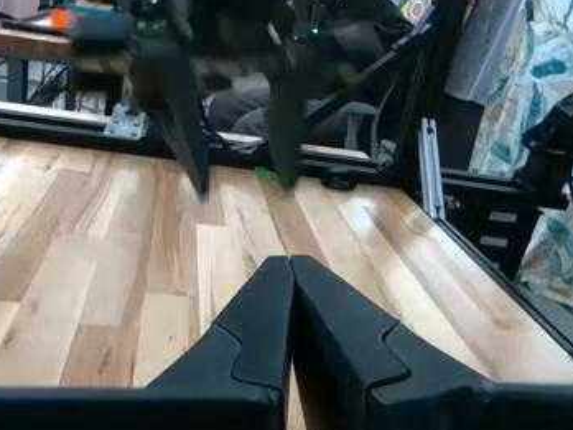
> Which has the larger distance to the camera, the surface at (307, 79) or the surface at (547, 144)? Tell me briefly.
The more distant is the surface at (547, 144).
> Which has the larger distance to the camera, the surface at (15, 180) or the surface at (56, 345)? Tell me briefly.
The more distant is the surface at (15, 180).
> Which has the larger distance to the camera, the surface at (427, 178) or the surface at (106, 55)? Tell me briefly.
The more distant is the surface at (427, 178).
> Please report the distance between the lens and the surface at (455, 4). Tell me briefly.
Its depth is about 28.3 inches.
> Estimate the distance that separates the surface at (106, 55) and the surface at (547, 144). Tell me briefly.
Close to 29.0 inches.
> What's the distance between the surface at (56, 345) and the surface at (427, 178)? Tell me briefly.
Looks like 22.2 inches.
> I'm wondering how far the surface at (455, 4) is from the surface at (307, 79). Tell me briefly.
Roughly 19.9 inches in a straight line.
